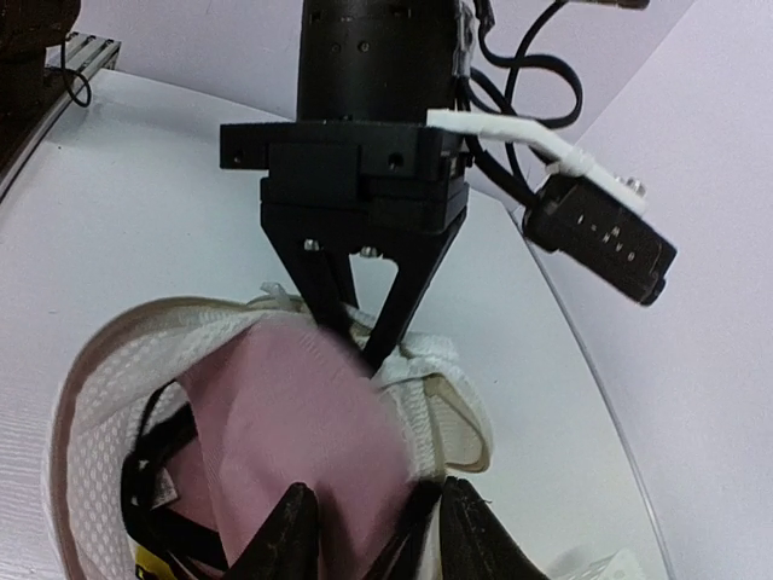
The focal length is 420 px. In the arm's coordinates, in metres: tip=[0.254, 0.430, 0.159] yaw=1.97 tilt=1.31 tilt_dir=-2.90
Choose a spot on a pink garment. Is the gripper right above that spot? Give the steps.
Pink garment: pixel (267, 417)
Spot straight below the gripper: (374, 501)
Offset right in the picture ≈ -0.024 m
Offset up in the picture ≈ 0.031 m
Picture right, in the arm's axes = (cos(yaw), sin(yaw)) = (cos(1.97), sin(1.97)) = (-0.389, 0.921)
Picture up, in the arm's axes = (-sin(yaw), cos(yaw)) = (-0.921, -0.389)
Move = offset right × picture right + offset up × picture up = -0.024 × (-0.389, 0.921) + 0.031 × (-0.921, -0.389) = (-0.019, -0.034) m
Goal = tip + move = (0.254, 0.430) + (-0.019, -0.034) = (0.235, 0.396) m
Length of the move = √((-0.019)² + (-0.034)²) = 0.039 m
Lined up (within 0.02 m)? 0.039 ≥ 0.02, so no
